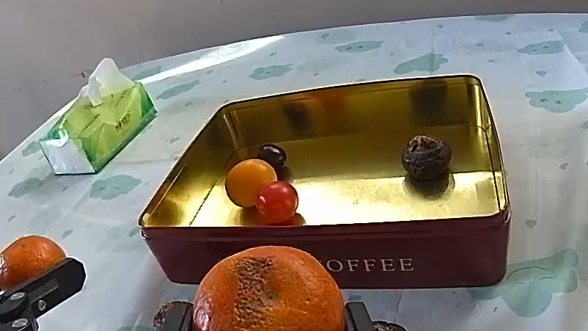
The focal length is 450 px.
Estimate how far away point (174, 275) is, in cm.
31.0
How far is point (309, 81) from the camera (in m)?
0.531
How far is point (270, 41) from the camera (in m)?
0.696
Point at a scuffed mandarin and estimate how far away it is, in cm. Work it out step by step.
Position in the image: (268, 321)
Endpoints: (190, 324), (344, 324)
Apparent span = 344 − 190 = 154 px
True span ≈ 3.7 cm
Distance from the camera = focal length × true span ÷ apparent span = 450 × 3.7 ÷ 154 = 10.8 cm
